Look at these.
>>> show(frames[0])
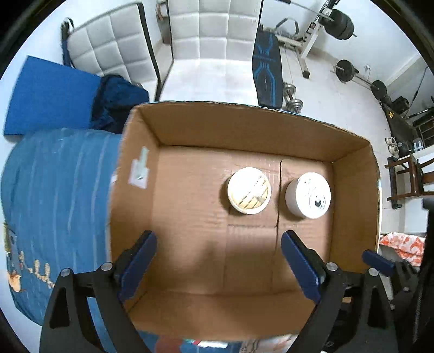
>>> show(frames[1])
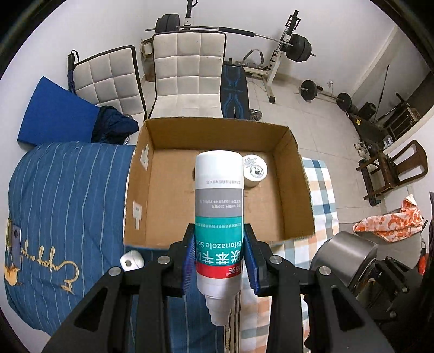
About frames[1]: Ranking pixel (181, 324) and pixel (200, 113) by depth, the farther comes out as pixel (200, 113).
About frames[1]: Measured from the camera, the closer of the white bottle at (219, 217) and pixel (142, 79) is the white bottle at (219, 217).
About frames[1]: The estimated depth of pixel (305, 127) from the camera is 1.560m.
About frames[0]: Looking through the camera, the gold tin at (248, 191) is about 0.228m away.
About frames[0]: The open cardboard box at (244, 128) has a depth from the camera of 0.200m.
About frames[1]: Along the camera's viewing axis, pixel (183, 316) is 0.272m out.
